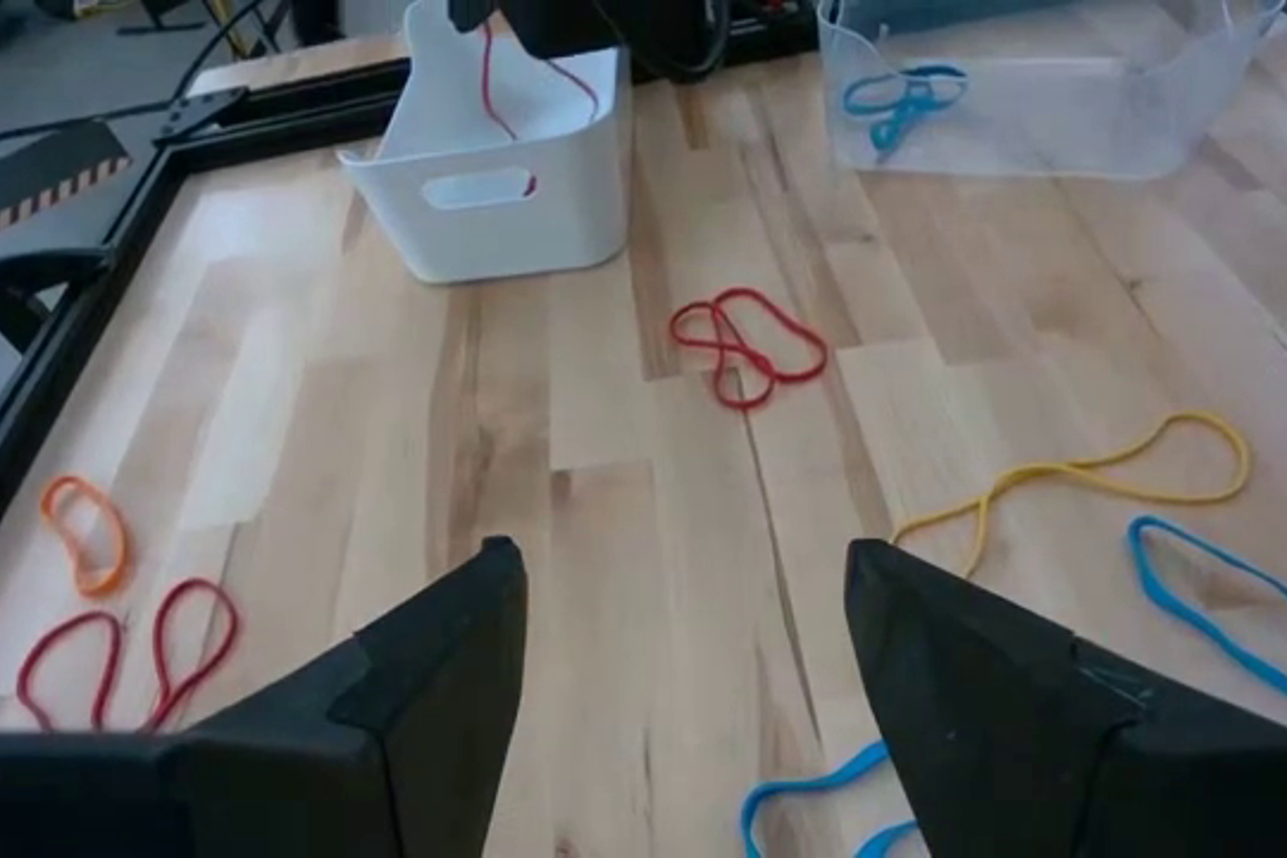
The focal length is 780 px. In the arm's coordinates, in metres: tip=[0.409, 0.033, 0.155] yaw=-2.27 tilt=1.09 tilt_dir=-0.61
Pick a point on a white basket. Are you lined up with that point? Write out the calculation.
White basket: pixel (494, 206)
Spot straight below the gripper: below the picture
Error right in the picture ≈ -0.091 m
Error up in the picture ≈ 0.278 m
Picture right, in the arm's axes = (cos(yaw), sin(yaw)) = (cos(-2.27), sin(-2.27)) = (-0.644, -0.765)
Picture up, in the arm's axes = (-sin(yaw), cos(yaw)) = (0.765, -0.644)
Move = error right · picture right + error up · picture up = -0.091 · (-0.644, -0.765) + 0.278 · (0.765, -0.644) = (0.271, -0.109) m
Goal = tip + move = (0.409, 0.033) + (0.271, -0.109) = (0.680, -0.076) m
Length of the move = √(0.271² + (-0.109)²) = 0.292 m
Lined up (within 0.02 m)? 0.292 ≥ 0.02, so no
